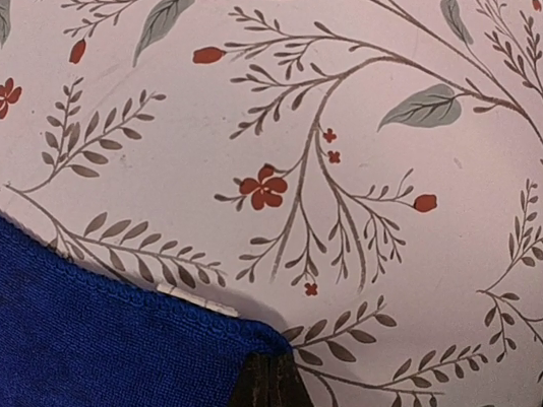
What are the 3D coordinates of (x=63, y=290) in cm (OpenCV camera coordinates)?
(-6.7, 2.9, 9.6)

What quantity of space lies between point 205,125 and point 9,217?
8.0 cm

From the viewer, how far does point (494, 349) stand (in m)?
0.099

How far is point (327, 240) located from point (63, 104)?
0.329 feet

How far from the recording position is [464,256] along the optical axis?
3.97 inches

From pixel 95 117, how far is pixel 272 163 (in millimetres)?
61

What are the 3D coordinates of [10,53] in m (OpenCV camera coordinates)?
(-0.107, -0.060, 0.104)

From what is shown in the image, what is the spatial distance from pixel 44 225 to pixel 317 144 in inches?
3.71

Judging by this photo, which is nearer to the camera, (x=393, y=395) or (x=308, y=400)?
(x=308, y=400)

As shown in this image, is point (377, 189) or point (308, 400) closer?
point (308, 400)

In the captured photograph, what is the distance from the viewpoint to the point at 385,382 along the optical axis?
0.321 feet

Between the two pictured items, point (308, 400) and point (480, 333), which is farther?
point (480, 333)

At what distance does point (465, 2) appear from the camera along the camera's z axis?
0.108 m

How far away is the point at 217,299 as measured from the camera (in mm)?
99

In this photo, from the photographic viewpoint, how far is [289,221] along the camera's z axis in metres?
0.101

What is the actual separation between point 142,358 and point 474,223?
0.374 feet

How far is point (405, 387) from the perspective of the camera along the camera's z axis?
0.321 feet

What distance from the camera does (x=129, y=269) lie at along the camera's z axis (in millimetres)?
99

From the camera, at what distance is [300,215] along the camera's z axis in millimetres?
101

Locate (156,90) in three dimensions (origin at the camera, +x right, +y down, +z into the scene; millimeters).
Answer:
(-37, -36, 103)
